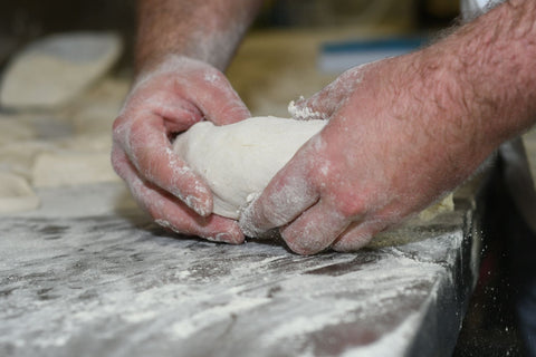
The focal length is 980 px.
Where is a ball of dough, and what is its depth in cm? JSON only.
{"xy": [241, 155], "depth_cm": 65.8}
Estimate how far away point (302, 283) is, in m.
0.60
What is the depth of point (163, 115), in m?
0.72
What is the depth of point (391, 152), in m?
0.59
